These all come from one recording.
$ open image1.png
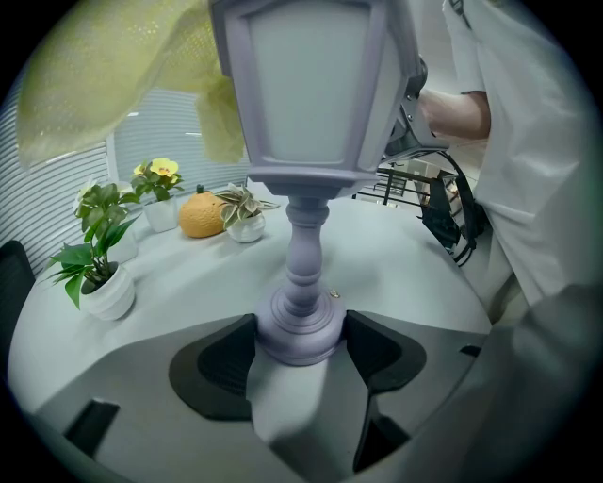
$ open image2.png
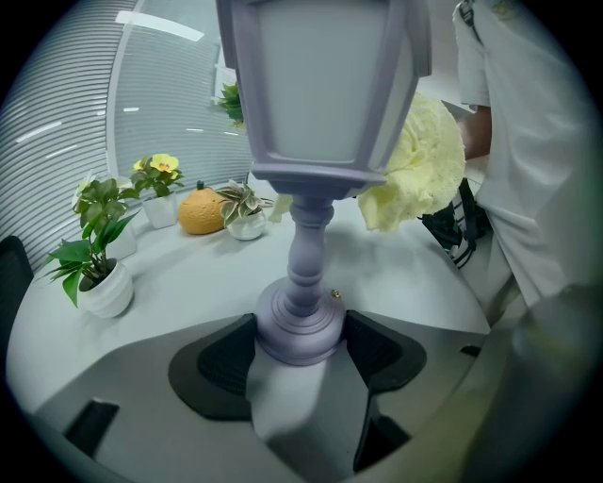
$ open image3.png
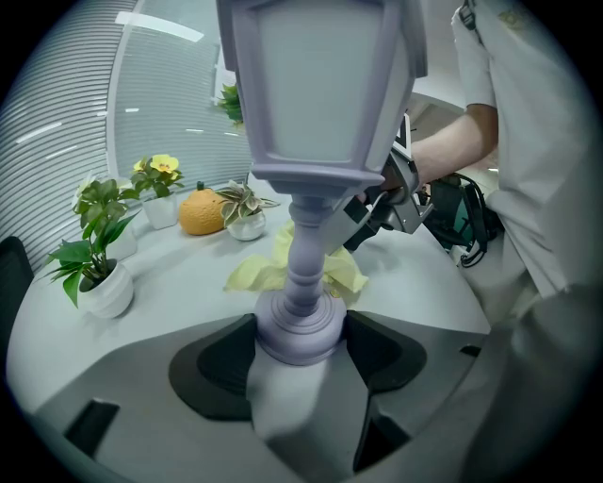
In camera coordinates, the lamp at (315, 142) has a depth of 0.033 m.
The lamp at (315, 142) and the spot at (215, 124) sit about 1.008 m from each other.
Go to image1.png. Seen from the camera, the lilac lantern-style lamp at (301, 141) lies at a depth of 0.032 m.
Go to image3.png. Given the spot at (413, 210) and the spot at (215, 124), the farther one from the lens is the spot at (215, 124).
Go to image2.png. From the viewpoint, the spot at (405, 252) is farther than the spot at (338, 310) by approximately 0.114 m.
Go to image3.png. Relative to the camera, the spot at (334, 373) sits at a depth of 0.074 m.
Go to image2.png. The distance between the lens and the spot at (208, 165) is 0.677 m.
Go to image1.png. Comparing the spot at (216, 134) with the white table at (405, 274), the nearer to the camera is the spot at (216, 134).
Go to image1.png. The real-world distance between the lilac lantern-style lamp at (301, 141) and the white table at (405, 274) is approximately 0.204 m.
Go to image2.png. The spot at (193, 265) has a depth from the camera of 0.155 m.
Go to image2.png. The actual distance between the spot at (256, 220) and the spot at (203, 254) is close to 0.088 m.
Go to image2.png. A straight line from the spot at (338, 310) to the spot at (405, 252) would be 0.194 m long.
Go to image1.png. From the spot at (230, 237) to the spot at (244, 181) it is 0.920 m.
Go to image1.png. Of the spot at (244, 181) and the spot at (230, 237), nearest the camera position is the spot at (230, 237).
